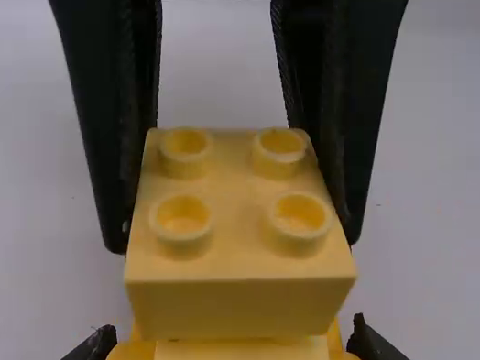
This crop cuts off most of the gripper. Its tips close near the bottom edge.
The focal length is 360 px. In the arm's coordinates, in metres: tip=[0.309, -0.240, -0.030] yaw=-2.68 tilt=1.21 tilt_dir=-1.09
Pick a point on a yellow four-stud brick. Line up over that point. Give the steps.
Yellow four-stud brick: at (231, 214)
Where the gripper would land: (226, 347)
Error right in the picture ≈ 0.002 m
Error up in the picture ≈ 0.000 m
Picture right, in the arm's axes = (cos(yaw), sin(yaw)) = (cos(-2.68), sin(-2.68)) = (-0.895, -0.445)
Picture up, in the arm's axes = (-sin(yaw), cos(yaw)) = (0.445, -0.895)
Move = error right · picture right + error up · picture up = 0.002 · (-0.895, -0.445) + 0.000 · (0.445, -0.895) = (-0.002, -0.001) m
New position = tip + move = (0.309, -0.240) + (-0.002, -0.001) = (0.307, -0.241) m
Distance to move = √((-0.002)² + (-0.001)²) = 0.002 m
Already lined up (within 0.02 m)? 0.002 < 0.02, so yes
